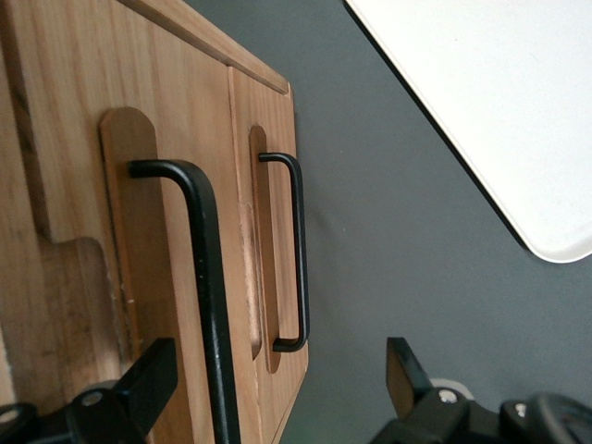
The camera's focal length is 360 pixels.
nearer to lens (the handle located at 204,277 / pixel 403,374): Pixel 403,374.
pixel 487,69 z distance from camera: 34.4 cm.
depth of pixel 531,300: 37.6 cm.
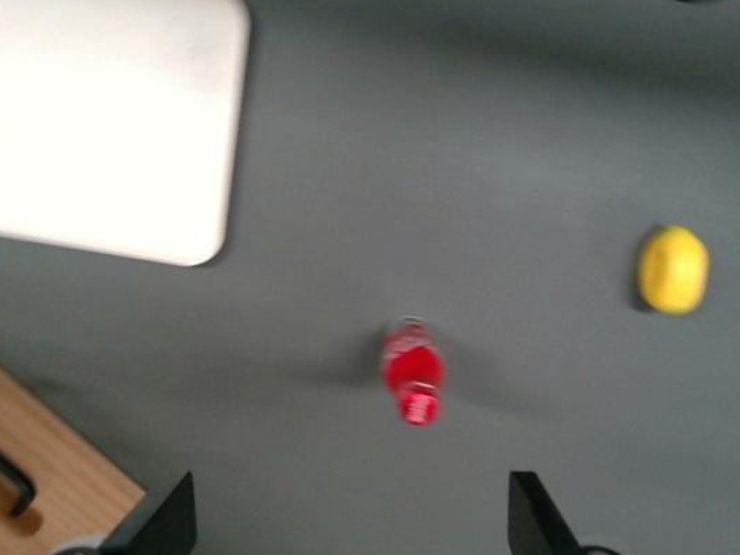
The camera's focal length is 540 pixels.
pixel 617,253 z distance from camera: 55.1 cm.
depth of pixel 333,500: 60.3 cm.
